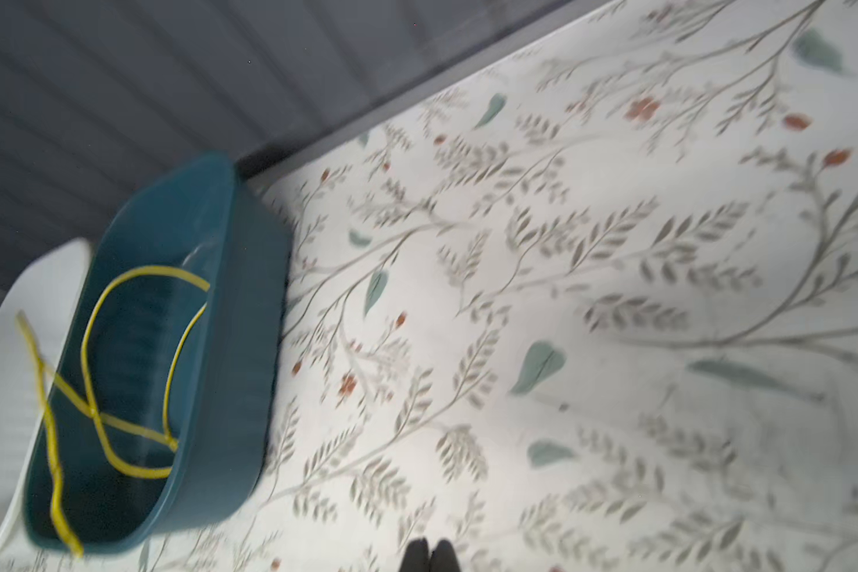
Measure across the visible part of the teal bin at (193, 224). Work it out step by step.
Physical size ≈ 23.8 cm
Edges: (140, 543), (194, 161)
Size in the image = √((194 − 140)² + (543 − 161)²) = 386 px
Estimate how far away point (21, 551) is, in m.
0.360
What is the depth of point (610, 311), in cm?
18.7
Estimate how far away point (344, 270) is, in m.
0.277
